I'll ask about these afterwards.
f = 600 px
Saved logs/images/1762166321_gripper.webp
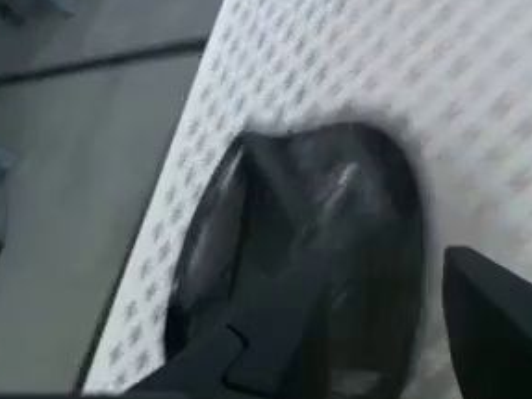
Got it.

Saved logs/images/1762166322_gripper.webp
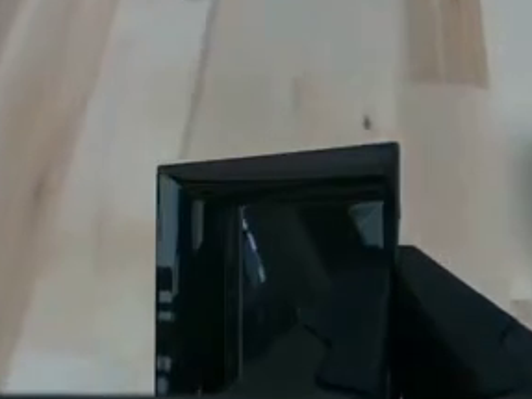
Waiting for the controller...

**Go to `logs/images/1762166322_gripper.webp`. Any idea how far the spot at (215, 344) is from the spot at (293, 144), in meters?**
0.141m

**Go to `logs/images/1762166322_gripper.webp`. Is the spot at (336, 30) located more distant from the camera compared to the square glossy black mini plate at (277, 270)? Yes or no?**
Yes

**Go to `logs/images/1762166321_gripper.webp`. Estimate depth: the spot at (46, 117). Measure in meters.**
2.966m

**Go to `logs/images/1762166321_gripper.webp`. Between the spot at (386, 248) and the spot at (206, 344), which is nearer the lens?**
The spot at (206, 344)

